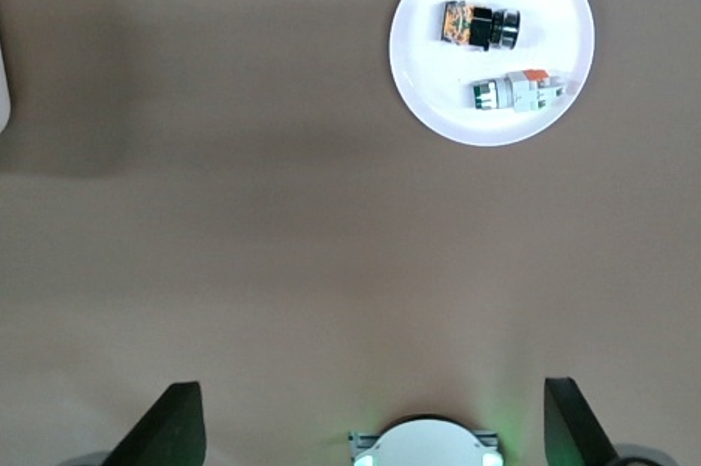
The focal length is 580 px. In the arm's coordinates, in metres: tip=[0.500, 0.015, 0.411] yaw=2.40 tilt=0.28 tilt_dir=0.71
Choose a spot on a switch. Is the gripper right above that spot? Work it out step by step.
Switch: at (476, 24)
Where the gripper would land: (410, 75)
Offset right in the picture ≈ 0.057 m
Offset up in the picture ≈ 0.049 m
Picture right, in the arm's axes = (cos(yaw), sin(yaw)) = (cos(2.40), sin(2.40)) = (-0.737, 0.675)
Picture up, in the arm's axes = (-sin(yaw), cos(yaw)) = (-0.675, -0.737)
Move = offset right × picture right + offset up × picture up = 0.057 × (-0.737, 0.675) + 0.049 × (-0.675, -0.737) = (-0.075, 0.002) m
Target = tip + move = (0.500, 0.015) + (-0.075, 0.002) = (0.425, 0.017) m
Distance to move = √((-0.075)² + 0.002²) = 0.075 m
Lined up (within 0.02 m)? 0.075 ≥ 0.02, so no
